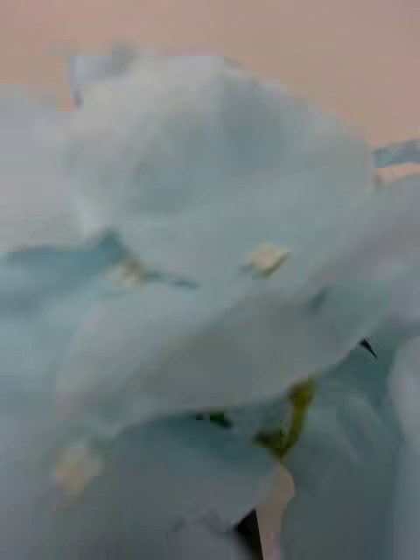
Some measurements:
[INFO] pixel (78, 40) distance from lens: 5.0 inches
[INFO] farthest of pixel (17, 66) and pixel (242, 11): Pixel (242, 11)
[INFO] 3D distance between pixel (184, 12) and pixel (78, 40): 1.7 inches
[INFO] distance camera to pixel (248, 45): 5.6 inches
